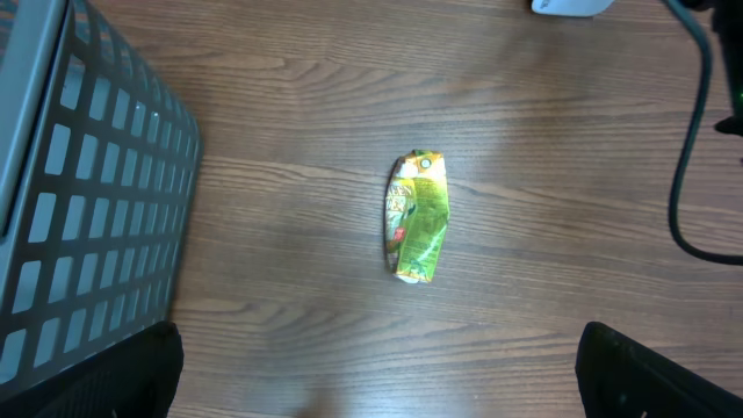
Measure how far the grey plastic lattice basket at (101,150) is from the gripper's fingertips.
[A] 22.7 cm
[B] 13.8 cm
A
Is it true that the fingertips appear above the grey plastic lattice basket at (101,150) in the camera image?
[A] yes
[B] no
B
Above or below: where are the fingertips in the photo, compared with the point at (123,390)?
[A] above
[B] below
A
